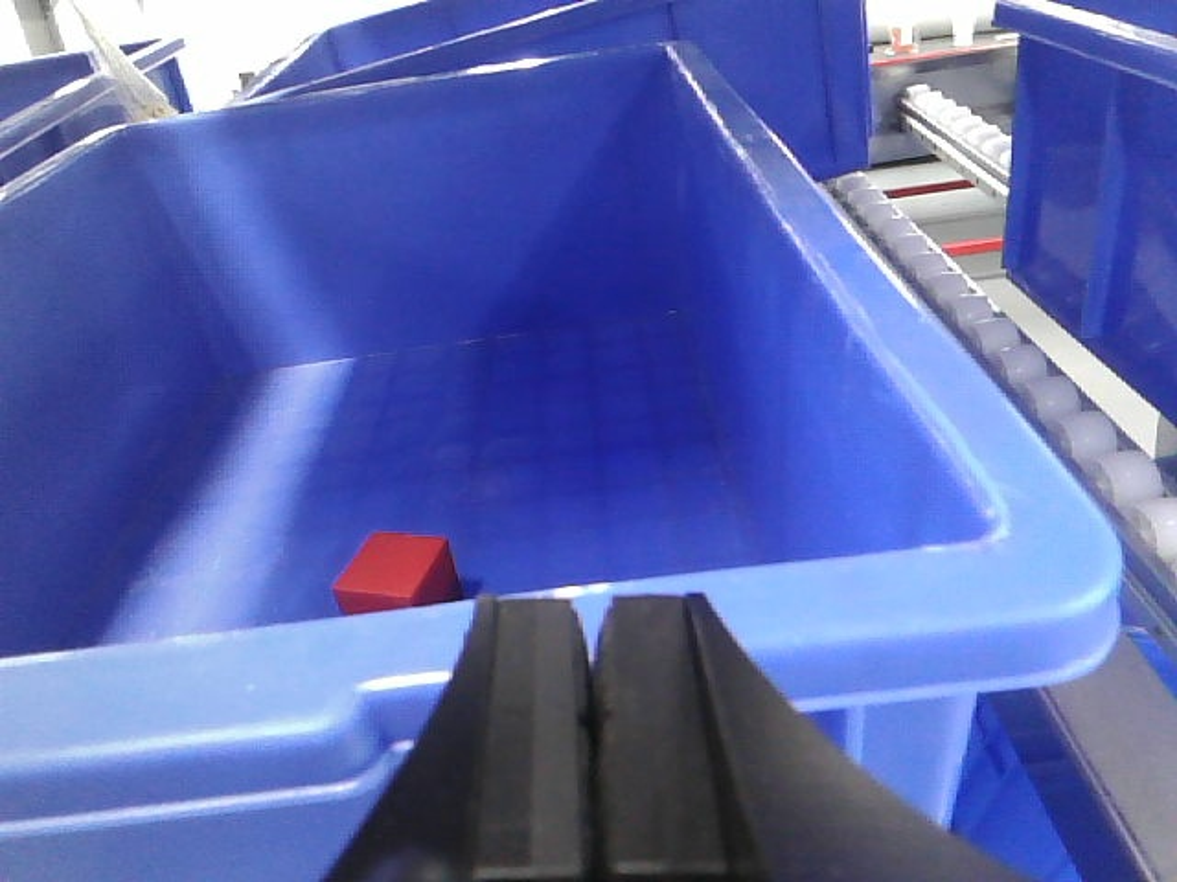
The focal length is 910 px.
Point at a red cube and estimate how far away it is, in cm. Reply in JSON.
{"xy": [398, 570], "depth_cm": 36.5}
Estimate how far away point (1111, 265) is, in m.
0.482
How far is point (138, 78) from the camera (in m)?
0.706
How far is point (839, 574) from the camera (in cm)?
15.0
